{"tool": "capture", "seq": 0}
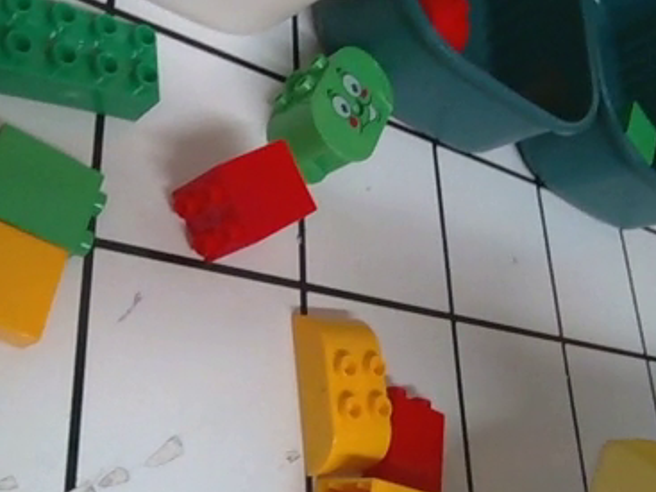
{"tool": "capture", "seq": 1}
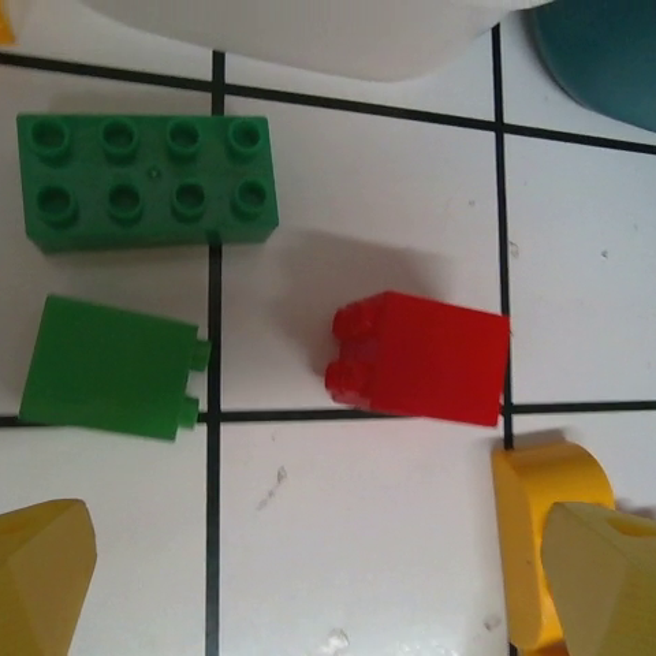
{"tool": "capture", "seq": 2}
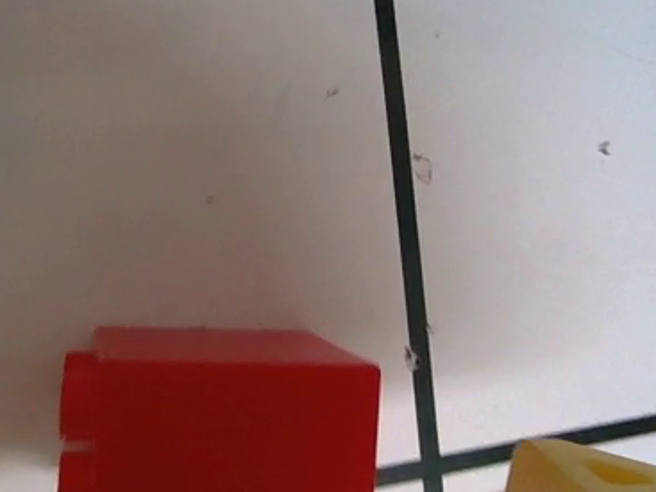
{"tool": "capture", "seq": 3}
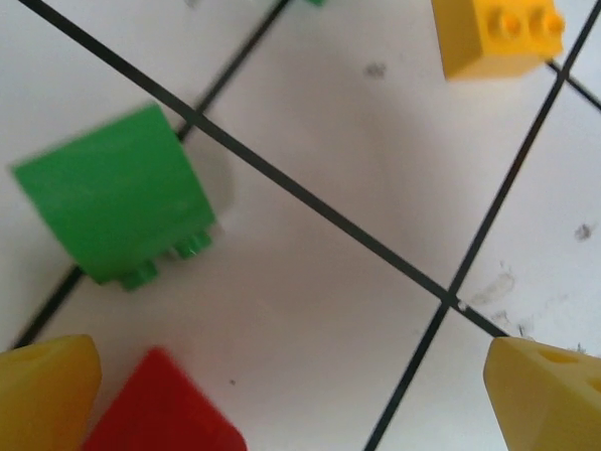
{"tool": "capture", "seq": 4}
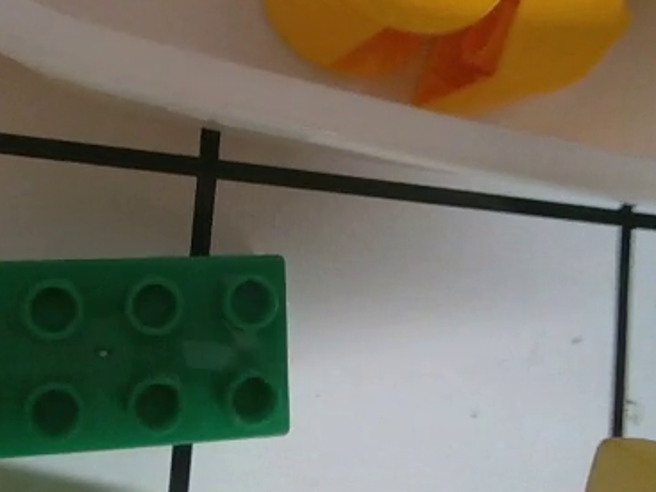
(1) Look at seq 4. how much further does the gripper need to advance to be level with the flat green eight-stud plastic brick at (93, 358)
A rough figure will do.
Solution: 24mm
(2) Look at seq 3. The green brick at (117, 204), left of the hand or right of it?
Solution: left
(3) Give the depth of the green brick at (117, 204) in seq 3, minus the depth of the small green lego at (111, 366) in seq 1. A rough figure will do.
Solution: -51mm
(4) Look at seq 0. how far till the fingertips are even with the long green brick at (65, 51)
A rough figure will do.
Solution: 175mm
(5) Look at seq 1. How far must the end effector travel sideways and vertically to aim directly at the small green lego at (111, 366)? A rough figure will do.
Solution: left by 52mm; up by 3mm
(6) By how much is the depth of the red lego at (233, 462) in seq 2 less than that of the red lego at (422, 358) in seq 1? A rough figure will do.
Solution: 50mm
